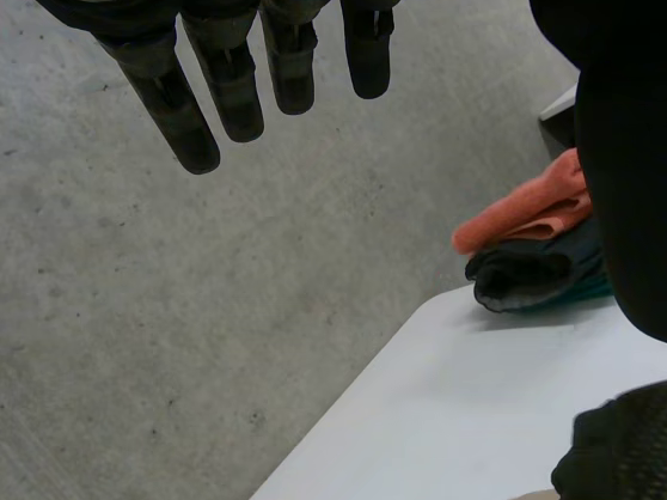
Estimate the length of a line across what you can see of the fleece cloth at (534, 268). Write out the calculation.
True span ~ 8.3 cm
Endpoints: (529, 240), (543, 306)
Apparent span = sqrt((543 - 529)**2 + (306 - 240)**2) = 67 px
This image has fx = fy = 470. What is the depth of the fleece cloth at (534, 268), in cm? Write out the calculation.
Depth = focal length * true span / apparent span = 470 * 8.3 / 67 = 58.2 cm
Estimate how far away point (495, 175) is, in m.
1.320
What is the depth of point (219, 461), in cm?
61.6
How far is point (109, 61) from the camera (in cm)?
64.8
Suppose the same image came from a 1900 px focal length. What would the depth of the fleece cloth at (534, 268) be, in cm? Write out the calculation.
Depth = focal length * true span / apparent span = 1900 * 8.3 / 67 = 235.4 cm
